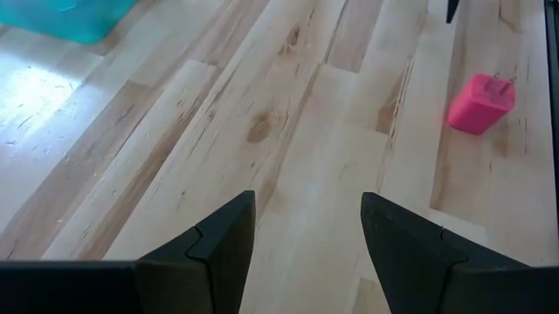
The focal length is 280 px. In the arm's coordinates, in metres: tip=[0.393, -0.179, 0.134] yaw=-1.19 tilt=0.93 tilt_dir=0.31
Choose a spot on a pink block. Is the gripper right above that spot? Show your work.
Pink block: at (486, 99)
Spot straight below the gripper: (280, 270)
Error right in the picture ≈ 0.160 m
Error up in the picture ≈ 0.121 m
Picture right, in the arm's axes = (cos(yaw), sin(yaw)) = (cos(-1.19), sin(-1.19)) = (0.372, -0.928)
Picture up, in the arm's axes = (-sin(yaw), cos(yaw)) = (0.928, 0.372)
Move = error right × picture right + error up × picture up = 0.160 × (0.372, -0.928) + 0.121 × (0.928, 0.372) = (0.172, -0.103) m
Target = tip + move = (0.393, -0.179) + (0.172, -0.103) = (0.565, -0.282) m
Distance to move = √(0.172² + (-0.103)²) = 0.200 m
Lined up (within 0.02 m)? 0.200 ≥ 0.02, so no
